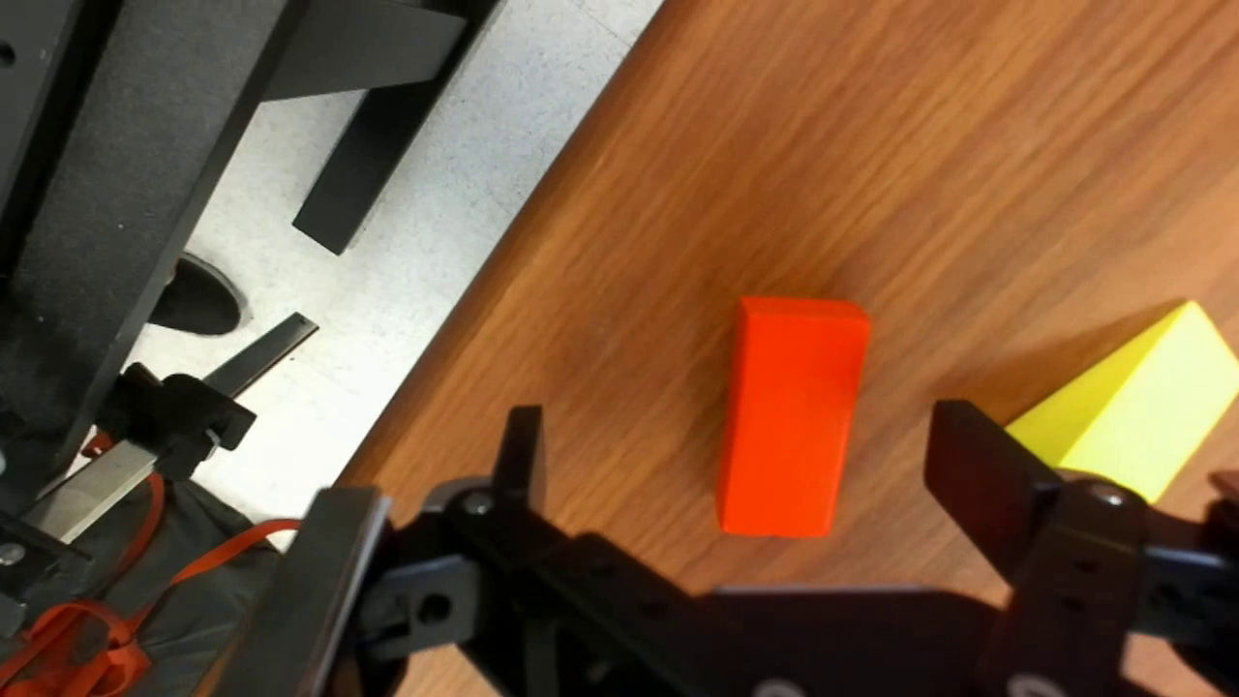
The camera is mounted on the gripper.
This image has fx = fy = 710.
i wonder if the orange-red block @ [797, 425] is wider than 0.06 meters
No

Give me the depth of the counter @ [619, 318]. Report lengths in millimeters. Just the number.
182

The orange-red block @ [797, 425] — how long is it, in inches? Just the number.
2.5

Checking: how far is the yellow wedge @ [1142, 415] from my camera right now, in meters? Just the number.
0.170

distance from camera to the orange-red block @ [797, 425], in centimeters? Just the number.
17.5

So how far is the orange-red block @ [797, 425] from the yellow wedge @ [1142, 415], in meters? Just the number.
0.082

